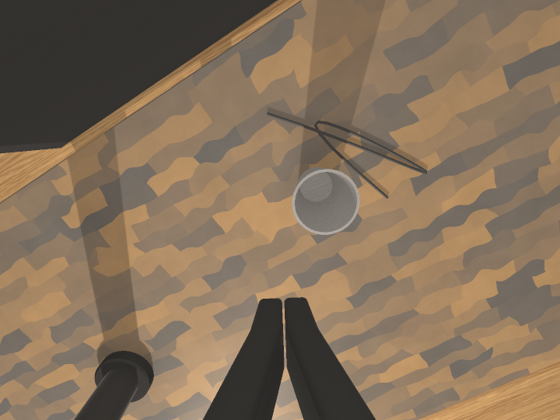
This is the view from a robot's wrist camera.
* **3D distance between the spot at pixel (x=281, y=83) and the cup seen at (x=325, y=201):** 16 centimeters
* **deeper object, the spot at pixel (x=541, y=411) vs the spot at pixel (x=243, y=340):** the spot at pixel (x=541, y=411)
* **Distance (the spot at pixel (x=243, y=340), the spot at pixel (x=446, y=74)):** 48 centimeters
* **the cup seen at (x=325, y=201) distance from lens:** 40 centimeters
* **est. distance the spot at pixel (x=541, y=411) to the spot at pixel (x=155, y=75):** 262 centimeters
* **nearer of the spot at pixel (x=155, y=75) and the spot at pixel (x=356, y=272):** the spot at pixel (x=356, y=272)
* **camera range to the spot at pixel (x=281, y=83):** 38 centimeters
